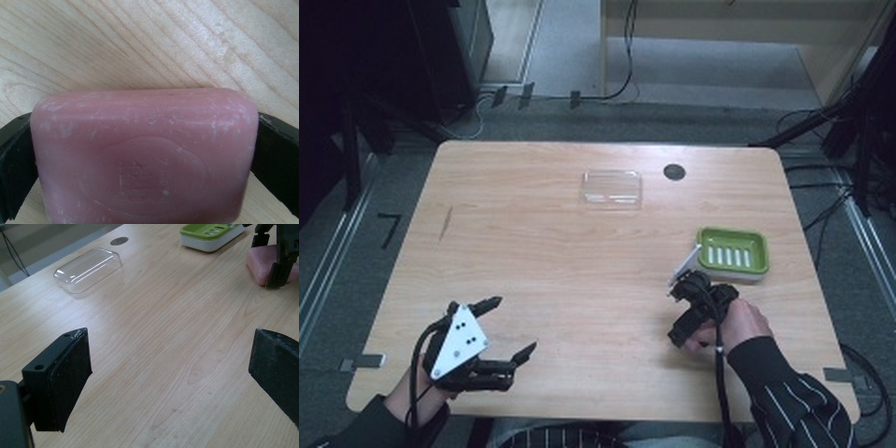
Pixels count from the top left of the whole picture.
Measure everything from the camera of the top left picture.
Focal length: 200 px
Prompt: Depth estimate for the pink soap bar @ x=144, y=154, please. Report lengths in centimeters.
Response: 6.2

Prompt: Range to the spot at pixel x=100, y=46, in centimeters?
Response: 8.0

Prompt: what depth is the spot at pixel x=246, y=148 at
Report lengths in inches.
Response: 2.6

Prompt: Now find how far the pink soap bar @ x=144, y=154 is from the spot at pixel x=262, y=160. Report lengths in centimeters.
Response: 4.5

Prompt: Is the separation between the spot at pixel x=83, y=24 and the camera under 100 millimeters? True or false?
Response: true

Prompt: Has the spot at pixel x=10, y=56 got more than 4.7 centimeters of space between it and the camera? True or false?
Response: true

